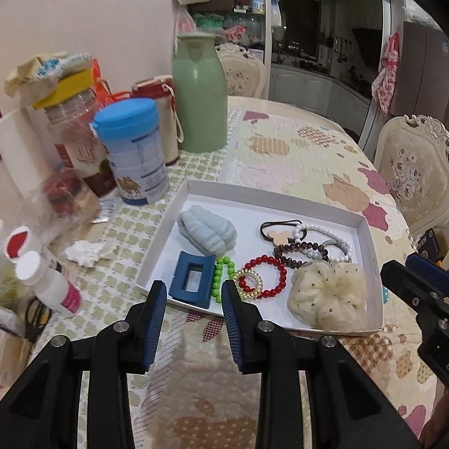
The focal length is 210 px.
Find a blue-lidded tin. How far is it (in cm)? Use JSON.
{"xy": [126, 125], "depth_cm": 26.0}
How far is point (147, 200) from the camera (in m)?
0.38
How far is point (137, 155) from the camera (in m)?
0.30
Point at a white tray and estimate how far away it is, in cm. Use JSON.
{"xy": [229, 201], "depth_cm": 36.9}
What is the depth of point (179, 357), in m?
0.22
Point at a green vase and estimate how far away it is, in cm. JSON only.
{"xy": [199, 77], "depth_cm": 34.7}
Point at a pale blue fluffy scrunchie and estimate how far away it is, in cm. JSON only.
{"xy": [212, 234], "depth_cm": 28.2}
